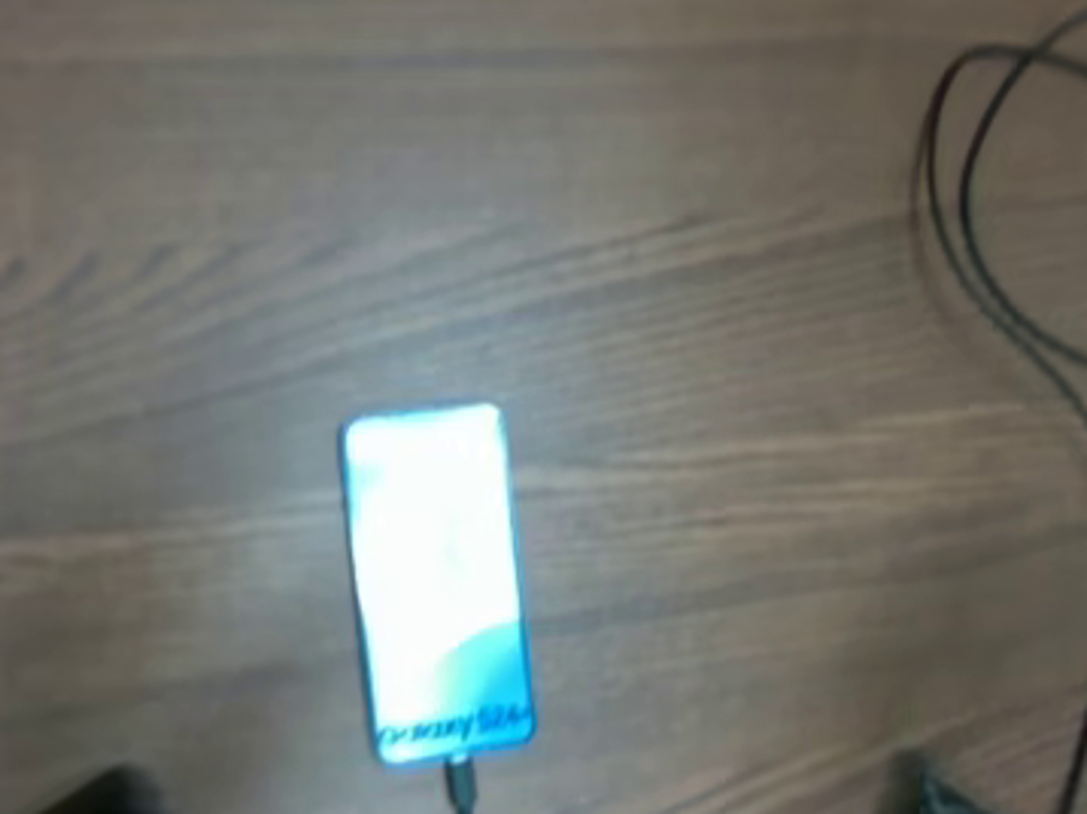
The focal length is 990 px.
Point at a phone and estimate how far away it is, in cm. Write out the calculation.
Position in the image: (426, 460)
Endpoints: (419, 412), (456, 754)
Span in pixels = sqrt((456 - 419)**2 + (754 - 412)**2) = 344 px
True span ~ 15.7 cm
Distance = focal length * true span / span in pixels = 990 * 15.7 / 344 = 45.2 cm
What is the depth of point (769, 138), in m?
0.530
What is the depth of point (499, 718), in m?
0.455
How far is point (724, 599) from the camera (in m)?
0.499
